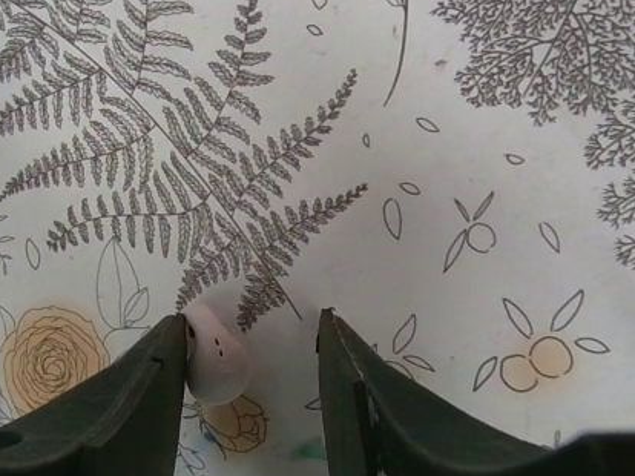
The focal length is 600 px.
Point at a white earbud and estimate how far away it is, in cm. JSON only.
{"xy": [218, 375], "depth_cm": 15.3}
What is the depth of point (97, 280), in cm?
17.3
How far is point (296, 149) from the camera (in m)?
0.154
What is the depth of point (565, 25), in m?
0.134
